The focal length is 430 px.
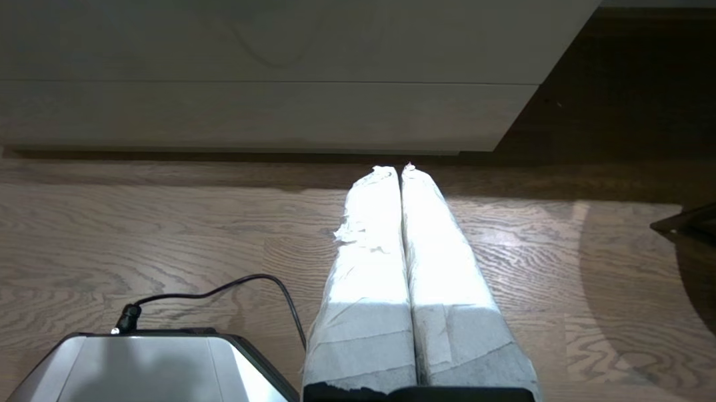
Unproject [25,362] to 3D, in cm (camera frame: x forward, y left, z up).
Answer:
(83.0, 65.3, -31.8)

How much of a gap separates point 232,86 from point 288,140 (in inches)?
7.90

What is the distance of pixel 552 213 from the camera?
0.855 m

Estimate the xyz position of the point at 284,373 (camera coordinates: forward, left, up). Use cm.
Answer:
(80.0, 13.9, -32.5)

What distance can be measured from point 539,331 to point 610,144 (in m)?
0.418

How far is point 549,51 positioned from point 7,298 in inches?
42.40

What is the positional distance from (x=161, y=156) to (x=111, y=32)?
1.505ft

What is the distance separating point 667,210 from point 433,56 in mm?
652

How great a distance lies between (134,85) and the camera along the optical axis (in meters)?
0.617

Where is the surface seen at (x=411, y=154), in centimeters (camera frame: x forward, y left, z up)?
(86.2, -10.6, 9.4)

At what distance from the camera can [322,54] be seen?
20.98 inches

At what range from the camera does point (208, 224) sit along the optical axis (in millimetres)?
890

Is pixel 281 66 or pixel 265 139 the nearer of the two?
pixel 281 66

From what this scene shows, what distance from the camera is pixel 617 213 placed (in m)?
0.850

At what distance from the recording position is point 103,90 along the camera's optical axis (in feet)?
2.094

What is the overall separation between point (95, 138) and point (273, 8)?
0.541 m

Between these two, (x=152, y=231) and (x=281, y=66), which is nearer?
(x=281, y=66)

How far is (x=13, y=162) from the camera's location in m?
0.950

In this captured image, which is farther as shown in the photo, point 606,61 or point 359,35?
point 606,61

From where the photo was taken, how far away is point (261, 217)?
2.914 ft

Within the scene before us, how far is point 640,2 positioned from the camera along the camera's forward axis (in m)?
0.906
